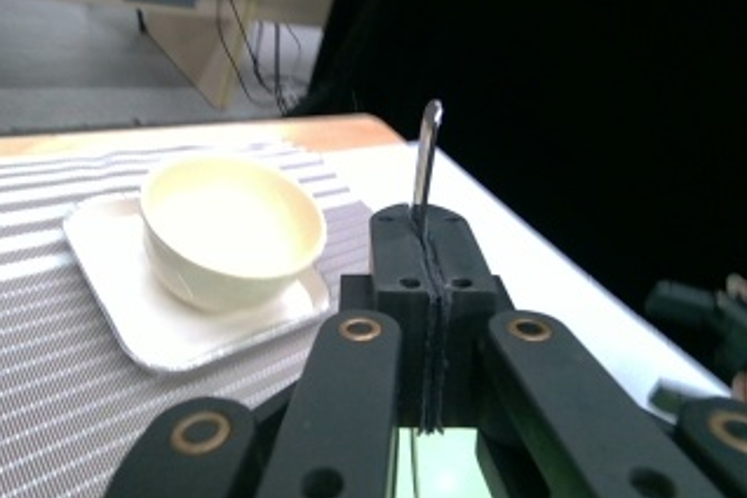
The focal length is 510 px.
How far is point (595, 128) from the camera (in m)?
1.246
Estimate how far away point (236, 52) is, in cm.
166.5
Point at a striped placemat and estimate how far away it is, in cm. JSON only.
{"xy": [15, 402], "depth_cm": 25.7}
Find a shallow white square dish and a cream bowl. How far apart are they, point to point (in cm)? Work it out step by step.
Shallow white square dish: pixel (172, 337), depth ≈ 31.8 cm
Cream bowl: pixel (236, 224), depth ≈ 39.8 cm
Difference across the image ≈ 7.2 cm
Depth difference = 39.8 − 31.8 = 8.0 cm
Straight-line distance = √(difference across the image² + depth difference²) = √(7.2² + 8.0²) = 10.8 cm
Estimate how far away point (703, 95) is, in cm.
107.3
